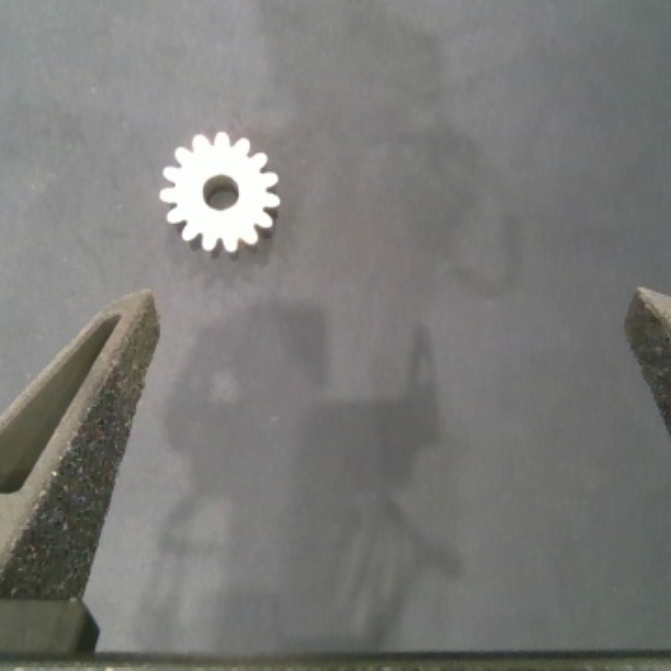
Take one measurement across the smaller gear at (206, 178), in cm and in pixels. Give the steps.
Real span ≈ 4.7 cm
Edges: (178, 150), (257, 229)
Span in pixels = √((257 - 178)² + (229 - 150)²) = 112 px
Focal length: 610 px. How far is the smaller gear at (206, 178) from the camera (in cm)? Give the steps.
Depth = focal length · real span / span in pixels = 610 · 4.7 / 112 = 25.6 cm
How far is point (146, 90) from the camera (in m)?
0.281
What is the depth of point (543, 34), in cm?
30.5
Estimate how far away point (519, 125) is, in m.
0.306
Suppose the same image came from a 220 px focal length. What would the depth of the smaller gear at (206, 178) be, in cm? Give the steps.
Depth = focal length · real span / span in pixels = 220 · 4.7 / 112 = 9.2 cm
